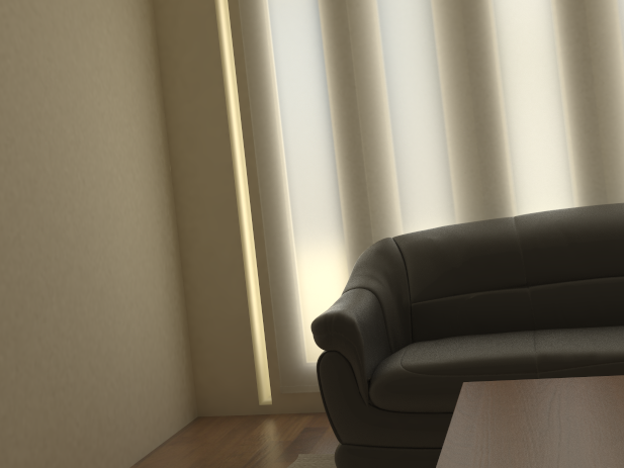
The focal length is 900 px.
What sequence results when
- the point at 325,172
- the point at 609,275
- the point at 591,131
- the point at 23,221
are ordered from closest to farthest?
the point at 23,221, the point at 609,275, the point at 591,131, the point at 325,172

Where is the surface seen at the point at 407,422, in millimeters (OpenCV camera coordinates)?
(356, 708, 3459)

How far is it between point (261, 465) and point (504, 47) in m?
2.22

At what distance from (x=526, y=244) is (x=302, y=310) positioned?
1227 mm

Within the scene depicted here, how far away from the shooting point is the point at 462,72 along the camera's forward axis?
14.2 ft

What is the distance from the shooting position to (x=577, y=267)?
12.7 ft

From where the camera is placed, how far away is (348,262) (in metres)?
4.52

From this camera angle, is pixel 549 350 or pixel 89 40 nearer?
pixel 549 350

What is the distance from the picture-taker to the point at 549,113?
13.9ft

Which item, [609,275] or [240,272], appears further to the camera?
[240,272]

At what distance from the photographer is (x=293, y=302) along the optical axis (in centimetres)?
460

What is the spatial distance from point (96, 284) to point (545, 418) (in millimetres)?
2119

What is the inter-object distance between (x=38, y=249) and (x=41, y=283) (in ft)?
0.43

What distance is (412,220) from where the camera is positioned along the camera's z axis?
14.5 ft

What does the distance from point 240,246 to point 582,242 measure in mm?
1710

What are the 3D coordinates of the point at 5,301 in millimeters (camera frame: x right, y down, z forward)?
(-1089, 242, 3146)

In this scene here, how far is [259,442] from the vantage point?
419 centimetres

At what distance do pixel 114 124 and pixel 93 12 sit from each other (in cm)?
52

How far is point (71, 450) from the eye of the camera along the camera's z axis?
350 cm

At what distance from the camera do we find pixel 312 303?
4580mm

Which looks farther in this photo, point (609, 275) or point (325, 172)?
point (325, 172)

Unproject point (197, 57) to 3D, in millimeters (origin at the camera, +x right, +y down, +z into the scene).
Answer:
(-600, -930, 4647)

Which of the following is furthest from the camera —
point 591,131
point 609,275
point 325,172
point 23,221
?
point 325,172
